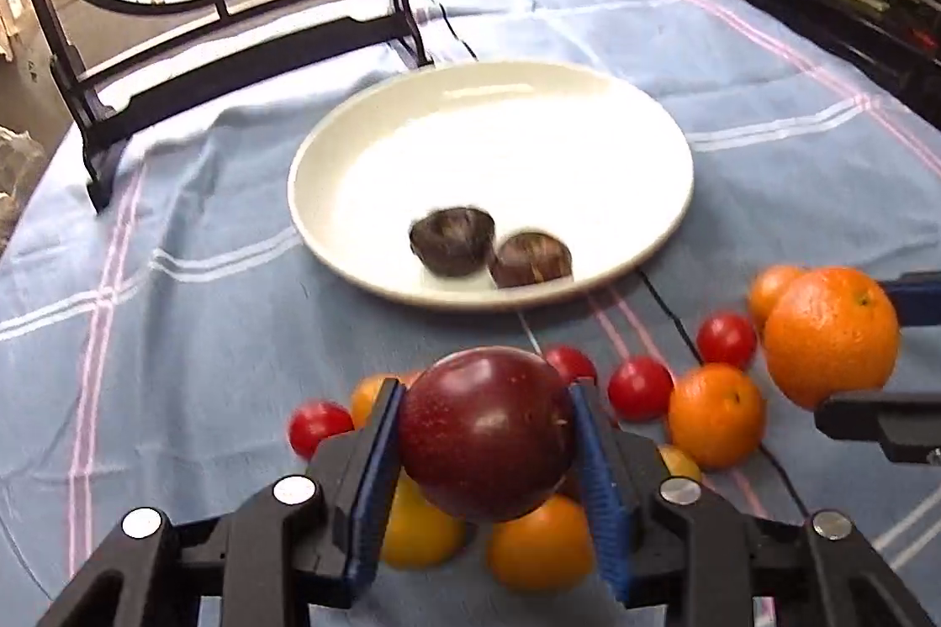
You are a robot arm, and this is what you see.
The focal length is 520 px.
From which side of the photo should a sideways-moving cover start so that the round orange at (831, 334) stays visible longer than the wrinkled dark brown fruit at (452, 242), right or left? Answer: left
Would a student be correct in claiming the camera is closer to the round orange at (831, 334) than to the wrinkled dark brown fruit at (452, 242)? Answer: yes
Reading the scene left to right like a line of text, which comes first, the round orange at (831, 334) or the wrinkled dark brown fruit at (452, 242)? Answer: the wrinkled dark brown fruit
